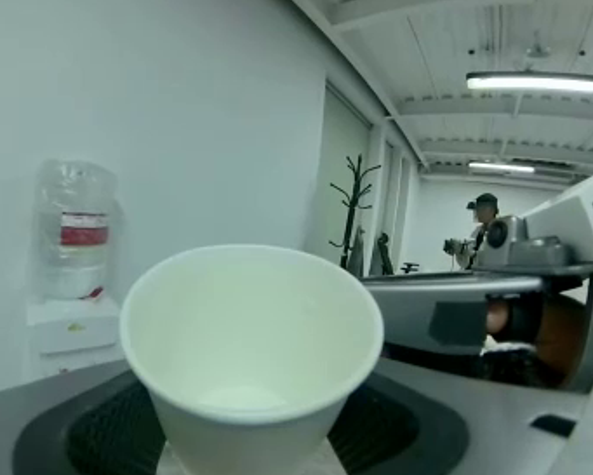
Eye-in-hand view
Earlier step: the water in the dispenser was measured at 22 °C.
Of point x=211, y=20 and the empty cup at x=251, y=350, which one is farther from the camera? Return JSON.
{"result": "point x=211, y=20"}
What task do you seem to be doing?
Handling a paper cup
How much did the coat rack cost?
I can't tell what the coat rack cost from a photo.
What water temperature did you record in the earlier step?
The water was recorded at 22 °C.
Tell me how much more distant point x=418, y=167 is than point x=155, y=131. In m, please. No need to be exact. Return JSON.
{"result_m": 3.5}
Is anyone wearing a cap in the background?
Yes, one person
